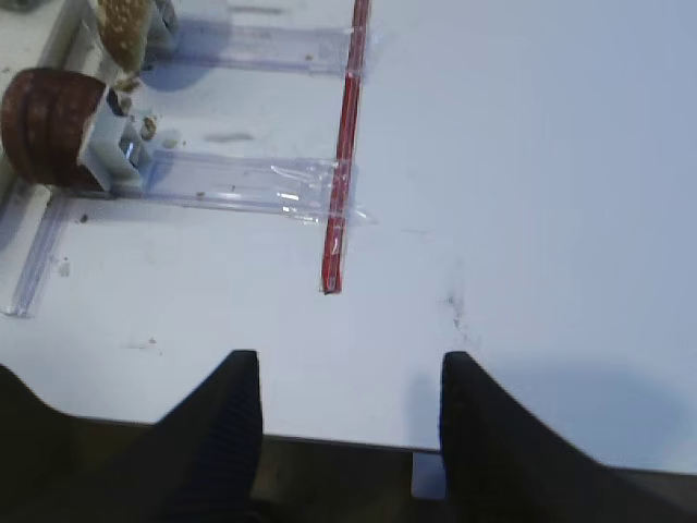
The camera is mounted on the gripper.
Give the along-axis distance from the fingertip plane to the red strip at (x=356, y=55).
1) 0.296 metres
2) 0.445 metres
1
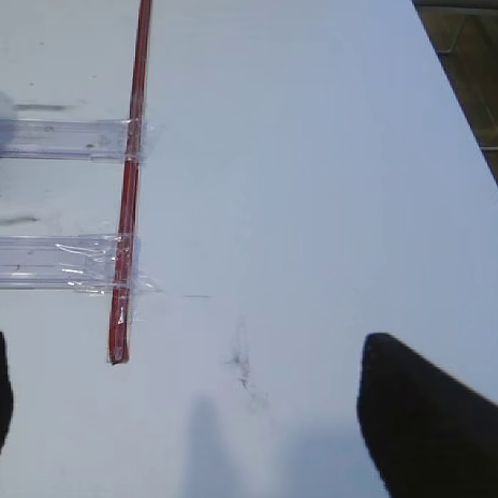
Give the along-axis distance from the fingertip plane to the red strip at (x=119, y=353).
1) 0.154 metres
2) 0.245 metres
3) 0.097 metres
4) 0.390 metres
1
